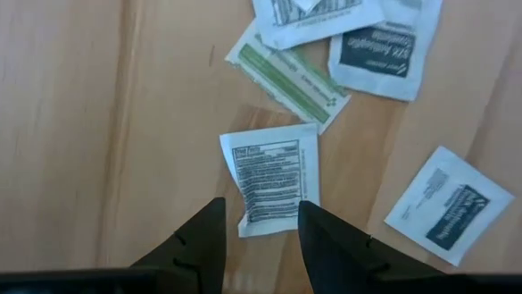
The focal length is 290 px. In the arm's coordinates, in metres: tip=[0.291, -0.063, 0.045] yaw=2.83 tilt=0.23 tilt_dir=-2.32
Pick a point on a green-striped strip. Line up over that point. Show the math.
Green-striped strip: at (289, 78)
Spot straight below the gripper: (251, 187)
Gap right in the image ≈ 0.018 m
Gap up in the image ≈ 0.054 m
Image right, in the arm's axes = (cos(yaw), sin(yaw)) = (cos(2.83), sin(2.83)) = (-0.952, 0.307)
Image up, in the arm's axes = (-sin(yaw), cos(yaw)) = (-0.307, -0.952)
Move = gap right × image right + gap up × image up = 0.018 × (-0.952, 0.307) + 0.054 × (-0.307, -0.952) = (-0.034, -0.046) m
New position = tip + move = (0.291, -0.063) + (-0.034, -0.046) = (0.257, -0.109) m
Distance to move = √((-0.034)² + (-0.046)²) = 0.057 m
Already lined up (within 0.02 m)? 0.057 ≥ 0.02, so no
